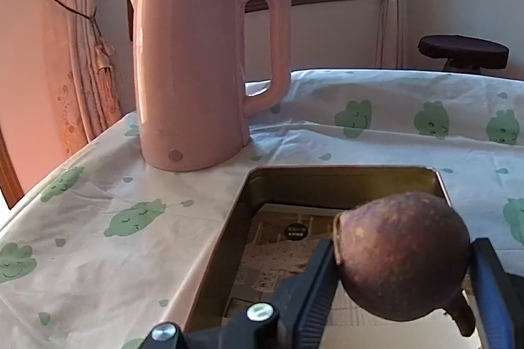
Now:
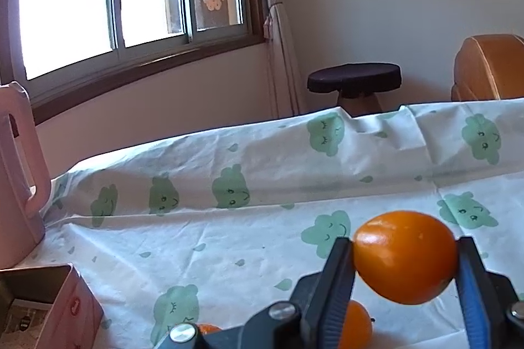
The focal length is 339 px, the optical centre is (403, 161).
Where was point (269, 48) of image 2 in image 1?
[384, 5]
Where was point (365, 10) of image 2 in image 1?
out of view
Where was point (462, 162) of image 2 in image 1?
out of view
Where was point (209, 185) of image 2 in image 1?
[484, 120]
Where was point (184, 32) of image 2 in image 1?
out of view
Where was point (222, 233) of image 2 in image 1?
[513, 162]
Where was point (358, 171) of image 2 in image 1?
out of view
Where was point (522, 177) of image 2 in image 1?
out of view
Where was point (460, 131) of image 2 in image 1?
out of view
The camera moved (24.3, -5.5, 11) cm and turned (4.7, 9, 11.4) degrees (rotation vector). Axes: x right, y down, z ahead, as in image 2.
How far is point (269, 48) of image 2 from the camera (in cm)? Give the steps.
Same point in image 1: (384, 5)
Lens distortion: too large to triangulate
Estimated depth ≈ 214.1 cm
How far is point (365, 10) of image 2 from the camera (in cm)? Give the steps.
Same point in image 1: out of view, so can't triangulate
Estimated depth ≈ 230.4 cm
